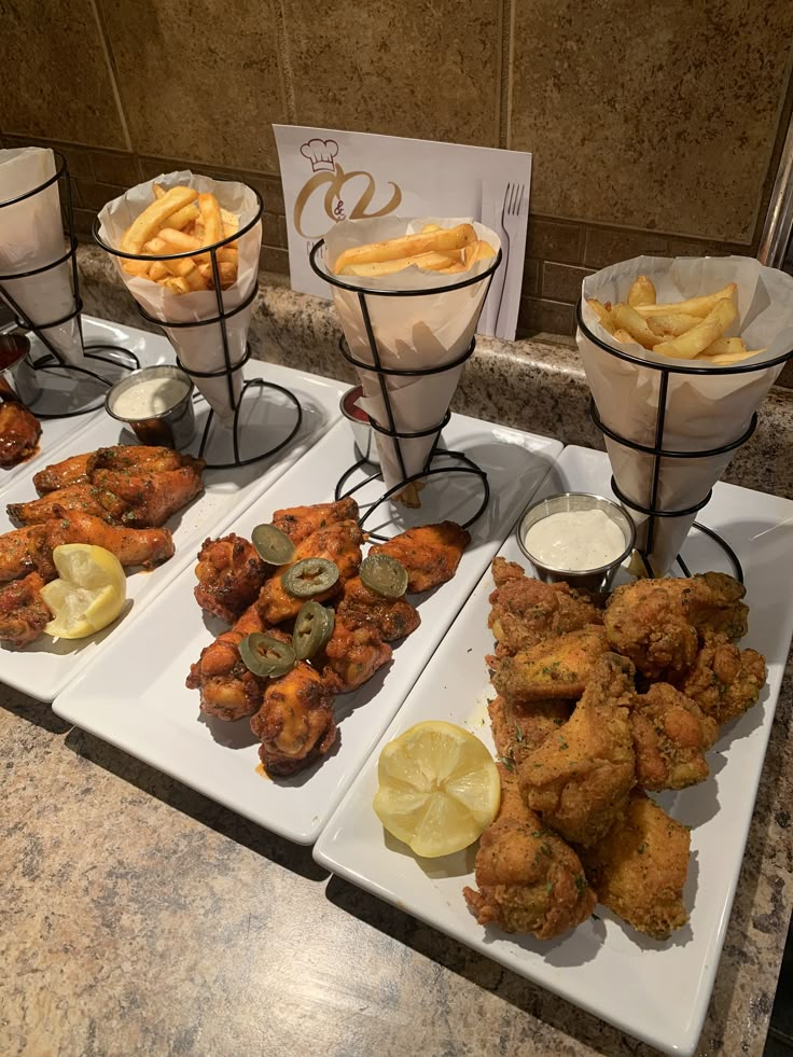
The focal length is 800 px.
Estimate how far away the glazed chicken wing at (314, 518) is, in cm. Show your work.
Edges: (272, 524), (358, 505)
True size ≈ 5.8 cm
Size in pixels = √((358 - 272)² + (524 - 505)²) = 88 px
Depth = focal length · true size / size in pixels = 800 · 5.8 / 88 = 52.7 cm
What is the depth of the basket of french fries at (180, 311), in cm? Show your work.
Edges: (107, 203), (238, 406)
True size ≈ 16.5 cm
Size in pixels = √((238 - 107)² + (406 - 203)²) = 242 px
Depth = focal length · true size / size in pixels = 800 · 16.5 / 242 = 54.5 cm
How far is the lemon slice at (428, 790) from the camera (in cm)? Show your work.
Edges: (434, 721), (434, 859)
True size ≈ 6.5 cm
Size in pixels = 859 - 721 = 138 px
Depth = focal length · true size / size in pixels = 800 · 6.5 / 138 = 37.7 cm
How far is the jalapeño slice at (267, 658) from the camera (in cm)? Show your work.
Edges: (239, 654), (295, 654)
True size ≈ 3.0 cm
Size in pixels = 295 - 239 = 56 px
Depth = focal length · true size / size in pixels = 800 · 3.0 / 56 = 42.9 cm
